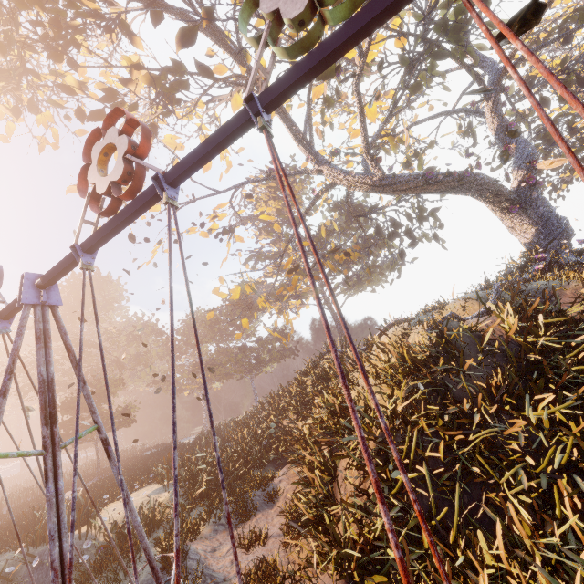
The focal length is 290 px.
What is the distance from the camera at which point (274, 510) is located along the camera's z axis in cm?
1074

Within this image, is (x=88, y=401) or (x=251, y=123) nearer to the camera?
(x=251, y=123)

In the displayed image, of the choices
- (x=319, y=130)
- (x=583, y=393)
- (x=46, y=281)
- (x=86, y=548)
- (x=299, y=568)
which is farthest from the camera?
(x=86, y=548)

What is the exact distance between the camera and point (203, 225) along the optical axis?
53.6 ft

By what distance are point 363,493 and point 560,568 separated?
3.43 metres

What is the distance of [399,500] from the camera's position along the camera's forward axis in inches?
252

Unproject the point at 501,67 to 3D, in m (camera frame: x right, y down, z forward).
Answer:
(11.67, -12.48, 16.27)

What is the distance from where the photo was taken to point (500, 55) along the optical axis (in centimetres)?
153

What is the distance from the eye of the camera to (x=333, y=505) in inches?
283

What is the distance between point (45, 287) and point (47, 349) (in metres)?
0.78

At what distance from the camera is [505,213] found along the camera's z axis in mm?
14352

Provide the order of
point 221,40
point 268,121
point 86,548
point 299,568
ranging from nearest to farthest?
point 268,121 < point 299,568 < point 86,548 < point 221,40

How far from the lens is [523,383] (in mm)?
6496

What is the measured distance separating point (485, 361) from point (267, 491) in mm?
9218

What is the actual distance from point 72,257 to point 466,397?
7.95 m

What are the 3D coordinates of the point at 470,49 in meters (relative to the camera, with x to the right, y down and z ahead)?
(7.78, -10.57, 12.73)

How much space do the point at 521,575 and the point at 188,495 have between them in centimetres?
1296

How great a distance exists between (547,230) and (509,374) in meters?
10.8

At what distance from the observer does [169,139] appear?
16.5m

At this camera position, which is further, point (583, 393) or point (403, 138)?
point (403, 138)

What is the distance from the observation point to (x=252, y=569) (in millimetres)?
7148

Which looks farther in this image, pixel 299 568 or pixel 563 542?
pixel 299 568

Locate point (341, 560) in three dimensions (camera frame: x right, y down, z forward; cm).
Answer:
(94, 510, 555)
